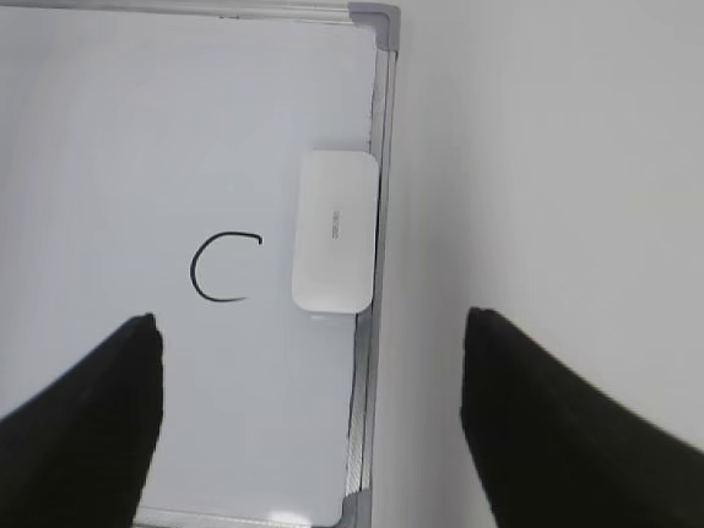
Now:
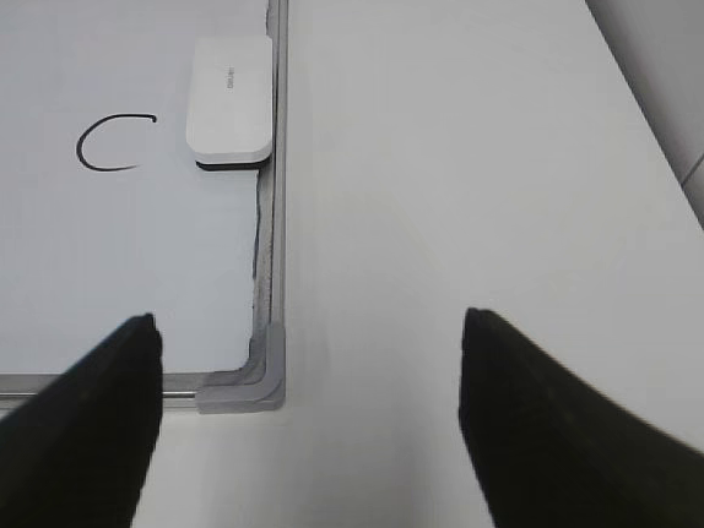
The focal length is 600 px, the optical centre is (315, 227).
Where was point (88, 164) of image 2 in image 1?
[201, 292]
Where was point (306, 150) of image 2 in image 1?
[401, 285]
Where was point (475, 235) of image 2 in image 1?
hidden
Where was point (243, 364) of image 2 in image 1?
[336, 522]
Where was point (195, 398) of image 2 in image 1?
out of view
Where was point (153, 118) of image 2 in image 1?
[259, 239]
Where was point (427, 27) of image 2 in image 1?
[542, 122]
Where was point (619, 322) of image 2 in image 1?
hidden
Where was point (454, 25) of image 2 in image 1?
[573, 120]
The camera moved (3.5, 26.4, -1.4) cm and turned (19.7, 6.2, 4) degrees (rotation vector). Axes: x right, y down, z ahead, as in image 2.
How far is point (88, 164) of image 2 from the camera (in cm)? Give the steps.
Match in image 1: (201, 292)
Lens distortion: small
Without the rotation = (201, 292) rotated by (-19.7, -6.2, -4) degrees = (128, 535)
Shift in y = 535 - 164 = 371 px
Pixels from centre = 535 - 227 = 308 px
Depth = (focal length · move down - pixels from centre · move ahead) / shift = (600 · 26.4 - 308 · (-1.4)) / 371 = (15840 - (-431.2)) / 371 = 16271.2 / 371 = 43.9 cm
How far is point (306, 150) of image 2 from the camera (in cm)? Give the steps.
Match in image 1: (401, 285)
Lens distortion: small
Without the rotation = (401, 285) rotated by (-19.7, -6.2, -4) degrees = (352, 503)
Shift in y = 503 - 150 = 353 px
Pixels from centre = 503 - 227 = 276 px
Depth = (focal length · move down - pixels from centre · move ahead) / shift = (600 · 26.4 - 276 · (-1.4)) / 353 = (15840 - (-386.4)) / 353 = 16226.4 / 353 = 46.0 cm
